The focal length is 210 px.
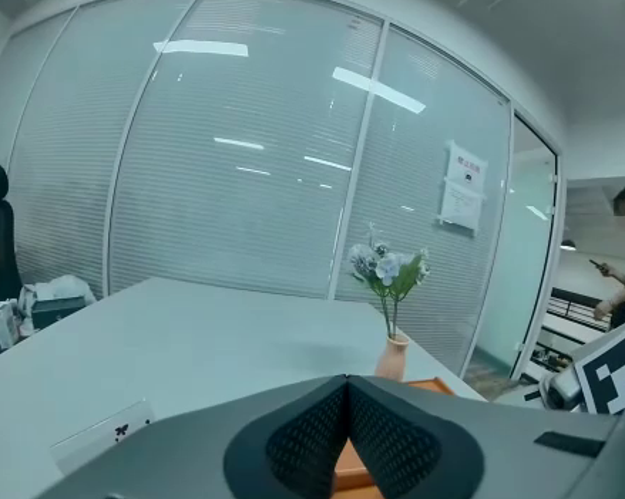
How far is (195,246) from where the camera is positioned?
920mm

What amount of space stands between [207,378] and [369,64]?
4.710 ft

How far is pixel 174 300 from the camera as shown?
2.210 ft

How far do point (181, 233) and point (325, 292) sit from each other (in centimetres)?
70.1

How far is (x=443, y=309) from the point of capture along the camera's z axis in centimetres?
112.7

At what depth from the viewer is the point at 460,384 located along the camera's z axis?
1.290 feet

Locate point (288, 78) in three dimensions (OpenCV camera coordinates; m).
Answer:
(-0.142, -0.810, 0.895)

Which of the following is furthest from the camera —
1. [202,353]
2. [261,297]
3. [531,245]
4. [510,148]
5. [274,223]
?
[531,245]

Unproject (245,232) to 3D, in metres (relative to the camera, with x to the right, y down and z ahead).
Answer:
(-0.292, -0.075, 0.942)

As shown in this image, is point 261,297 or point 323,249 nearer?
point 261,297

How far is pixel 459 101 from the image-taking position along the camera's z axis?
101.1 centimetres

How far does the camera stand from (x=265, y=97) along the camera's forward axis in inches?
35.21

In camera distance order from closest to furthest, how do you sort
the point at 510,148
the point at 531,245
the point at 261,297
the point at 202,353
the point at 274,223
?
the point at 202,353 → the point at 261,297 → the point at 274,223 → the point at 510,148 → the point at 531,245

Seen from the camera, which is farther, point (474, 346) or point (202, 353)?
point (474, 346)

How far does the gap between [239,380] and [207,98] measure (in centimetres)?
111.4

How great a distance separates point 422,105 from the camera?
986 mm

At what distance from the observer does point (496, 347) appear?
4.307 ft

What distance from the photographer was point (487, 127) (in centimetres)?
105.4

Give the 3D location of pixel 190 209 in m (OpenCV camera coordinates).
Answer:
(-0.536, -0.176, 0.903)

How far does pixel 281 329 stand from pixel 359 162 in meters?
0.799

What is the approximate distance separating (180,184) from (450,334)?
172.8 centimetres

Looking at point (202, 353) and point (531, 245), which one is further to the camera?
point (531, 245)

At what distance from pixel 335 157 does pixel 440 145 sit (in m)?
0.633
